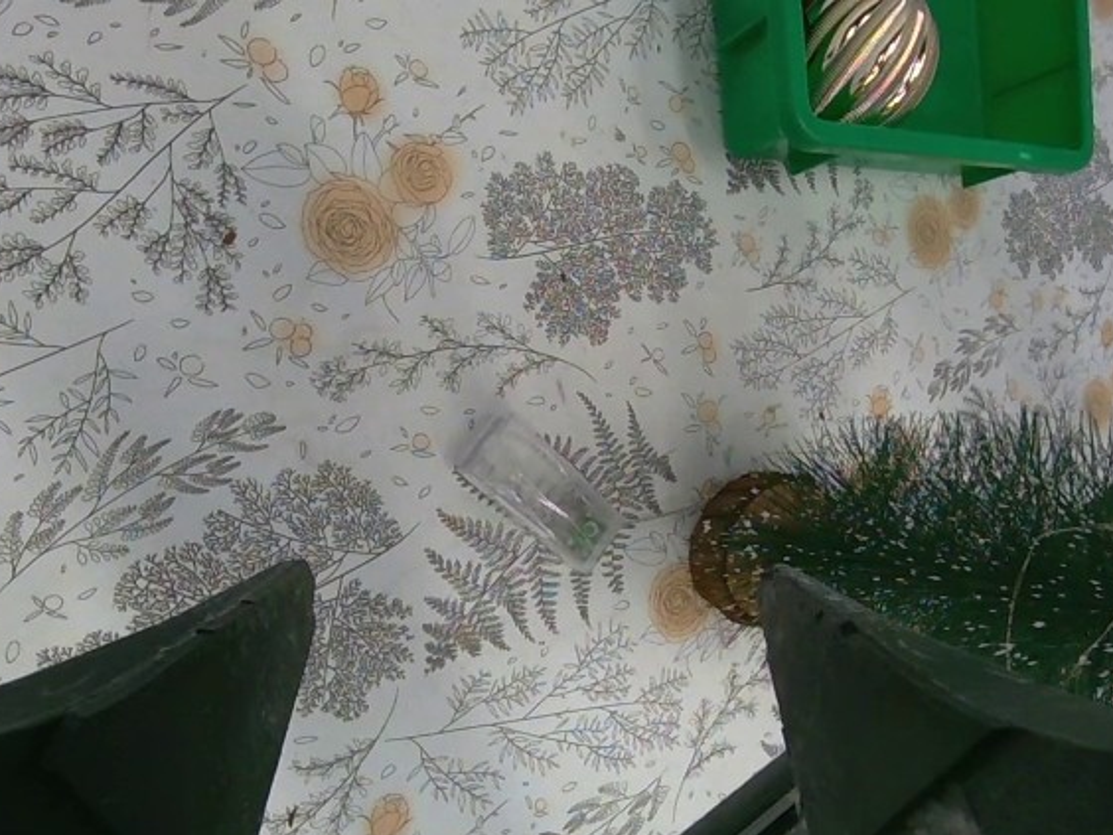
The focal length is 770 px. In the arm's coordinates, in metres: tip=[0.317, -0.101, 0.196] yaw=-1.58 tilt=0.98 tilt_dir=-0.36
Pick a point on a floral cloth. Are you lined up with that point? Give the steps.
Floral cloth: pixel (243, 247)
Where the gripper would land if lowered vertically: (327, 535)
Offset right in the picture ≈ -0.036 m
Offset up in the picture ≈ 0.111 m
Picture right, in the arm's axes = (cos(yaw), sin(yaw)) = (cos(-1.58), sin(-1.58)) = (-0.009, -1.000)
Picture up, in the arm's axes = (-sin(yaw), cos(yaw)) = (1.000, -0.009)
Move = offset right × picture right + offset up × picture up = -0.036 × (-0.009, -1.000) + 0.111 × (1.000, -0.009) = (0.111, 0.035) m
Target = tip + move = (0.317, -0.101) + (0.111, 0.035) = (0.428, -0.066) m
Distance to move = √(0.111² + 0.035²) = 0.116 m
Lined up (within 0.02 m)? 0.116 ≥ 0.02, so no
